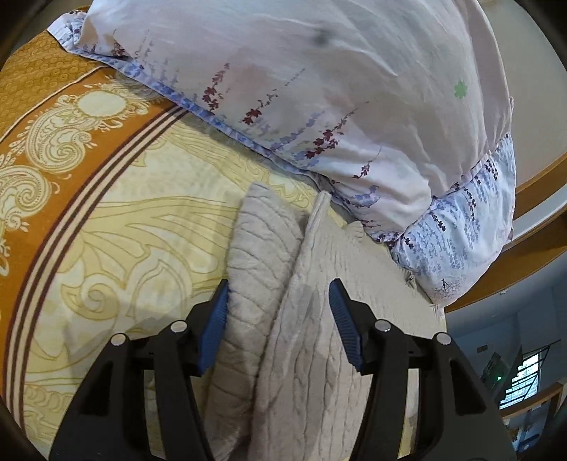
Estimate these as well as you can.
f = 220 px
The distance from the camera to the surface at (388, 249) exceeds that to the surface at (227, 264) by 21.5 cm.
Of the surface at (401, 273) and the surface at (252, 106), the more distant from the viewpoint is the surface at (401, 273).
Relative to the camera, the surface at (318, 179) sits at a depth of 23.5 cm.
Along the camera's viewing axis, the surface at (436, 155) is 20.4 cm out.
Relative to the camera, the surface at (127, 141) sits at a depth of 11.4 cm.
